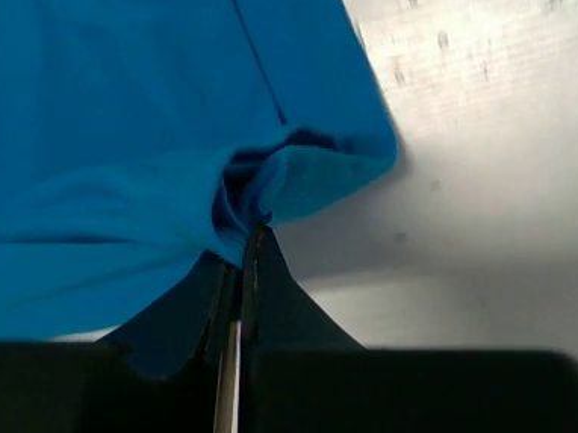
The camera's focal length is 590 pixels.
[INFO] spatial distance the surface at (487,100) to the blue cloth located at (61,106): 7.2 in
[INFO] closest between the blue cloth located at (61,106) and the surface at (29,356): the surface at (29,356)
[INFO] the surface at (9,235) depth estimate: 10.5 in
